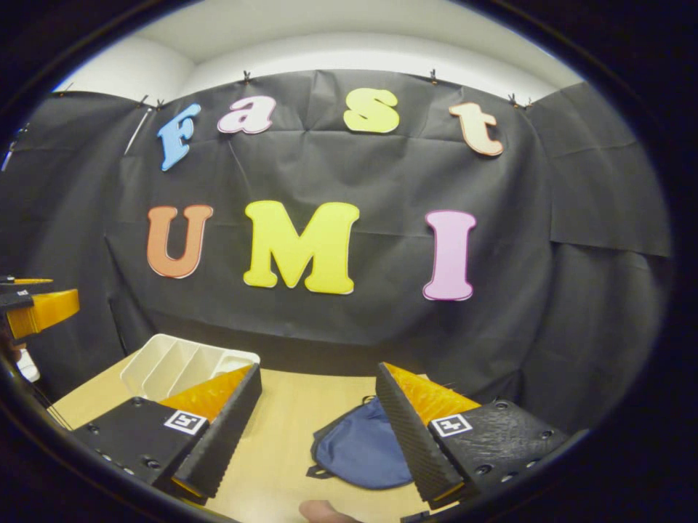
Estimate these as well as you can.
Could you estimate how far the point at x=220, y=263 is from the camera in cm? about 69.9 centimetres
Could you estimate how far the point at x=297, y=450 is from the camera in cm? about 37.6 centimetres
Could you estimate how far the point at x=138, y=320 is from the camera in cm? about 73.1 centimetres
